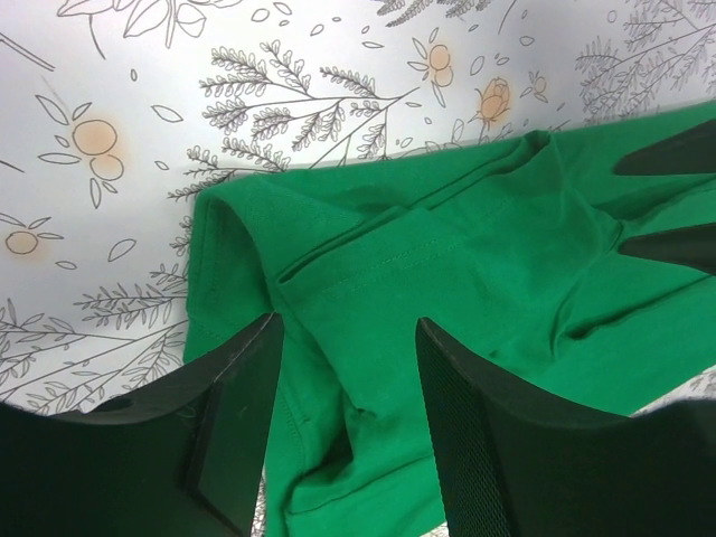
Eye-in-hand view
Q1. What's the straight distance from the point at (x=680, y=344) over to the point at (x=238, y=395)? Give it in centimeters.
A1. 42.2 centimeters

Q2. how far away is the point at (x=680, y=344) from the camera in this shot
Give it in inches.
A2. 14.8 inches

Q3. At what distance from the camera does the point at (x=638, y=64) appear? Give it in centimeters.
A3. 24.3 centimeters

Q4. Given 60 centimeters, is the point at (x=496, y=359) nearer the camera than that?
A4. Yep

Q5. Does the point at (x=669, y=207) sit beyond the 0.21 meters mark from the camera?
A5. Yep

